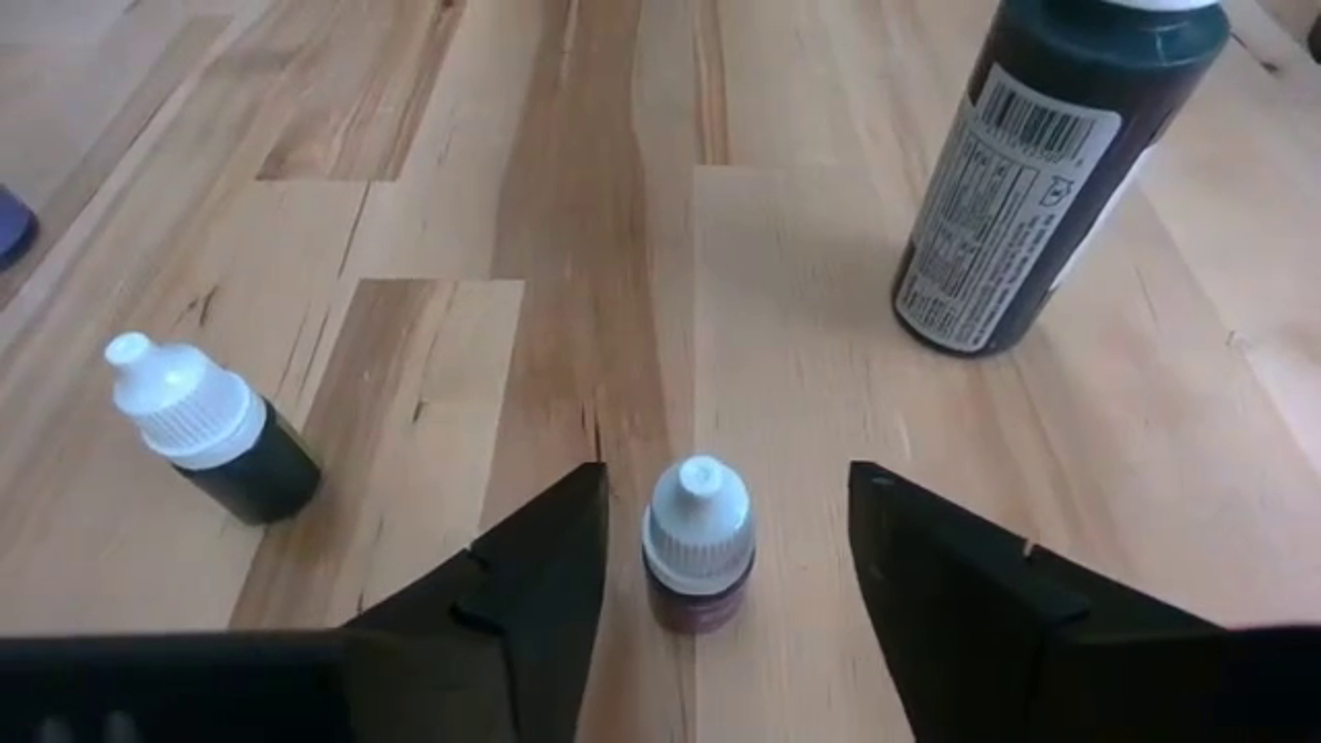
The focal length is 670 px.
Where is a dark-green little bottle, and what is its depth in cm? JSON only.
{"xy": [213, 432], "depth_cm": 11.4}
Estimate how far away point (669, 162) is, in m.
0.20
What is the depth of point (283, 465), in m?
0.13
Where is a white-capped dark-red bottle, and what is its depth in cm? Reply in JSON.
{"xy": [696, 545], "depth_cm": 9.1}
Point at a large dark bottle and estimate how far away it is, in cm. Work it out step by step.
Pixel: (1047, 166)
Edge pixels: (964, 97), (1115, 202)
Span in pixels = sqrt((1115 - 964)^2 + (202 - 97)^2) = 184 px
Physical span: about 3.4 cm
Depth = focal length * physical span / span in pixels = 670 * 3.4 / 184 = 12.4 cm
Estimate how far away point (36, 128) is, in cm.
21.3
